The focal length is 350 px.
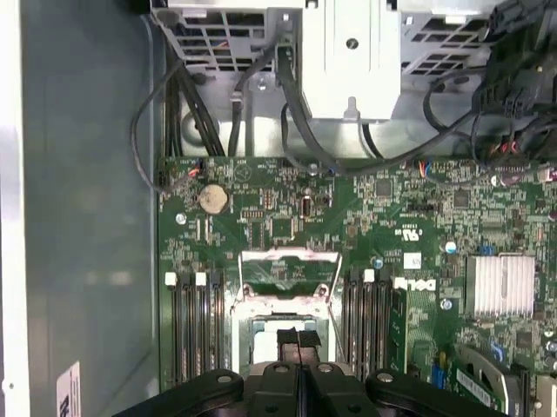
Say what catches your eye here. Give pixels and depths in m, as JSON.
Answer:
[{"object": "green board", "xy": [392, 226], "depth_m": 0.257}]

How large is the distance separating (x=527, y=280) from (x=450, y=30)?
0.187 meters

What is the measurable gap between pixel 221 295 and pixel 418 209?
15.9 cm

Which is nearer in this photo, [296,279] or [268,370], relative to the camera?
[268,370]

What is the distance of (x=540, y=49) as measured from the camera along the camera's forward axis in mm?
177

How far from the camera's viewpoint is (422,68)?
0.244 m

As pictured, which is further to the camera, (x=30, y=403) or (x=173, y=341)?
(x=173, y=341)

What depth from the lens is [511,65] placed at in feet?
0.603

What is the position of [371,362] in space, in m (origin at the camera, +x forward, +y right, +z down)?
(0.257, 0.070, 0.113)

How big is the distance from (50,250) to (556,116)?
0.308m

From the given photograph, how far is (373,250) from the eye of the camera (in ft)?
0.843

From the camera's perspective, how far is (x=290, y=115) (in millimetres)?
264

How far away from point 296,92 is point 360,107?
0.110 ft

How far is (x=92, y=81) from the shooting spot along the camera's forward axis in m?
0.160

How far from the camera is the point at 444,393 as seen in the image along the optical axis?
9.4cm

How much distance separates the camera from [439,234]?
0.258m

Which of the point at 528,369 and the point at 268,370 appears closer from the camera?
the point at 268,370

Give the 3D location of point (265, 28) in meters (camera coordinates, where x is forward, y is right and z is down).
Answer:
(0.189, -0.007, -0.102)
